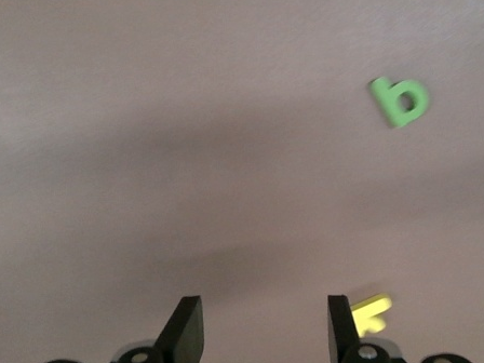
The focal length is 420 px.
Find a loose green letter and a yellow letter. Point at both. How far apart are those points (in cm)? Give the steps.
Loose green letter: at (400, 102), depth ≈ 25.1 cm
Yellow letter: at (373, 311), depth ≈ 26.8 cm
Difference across the image ≈ 13.3 cm
Depth difference = 26.8 - 25.1 = 1.7 cm
Distance = √(difference across the image² + depth difference²) = √(13.3² + 1.7²) = 13.4 cm
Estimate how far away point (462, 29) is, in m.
0.244
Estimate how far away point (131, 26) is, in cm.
24.2
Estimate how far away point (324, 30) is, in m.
0.243
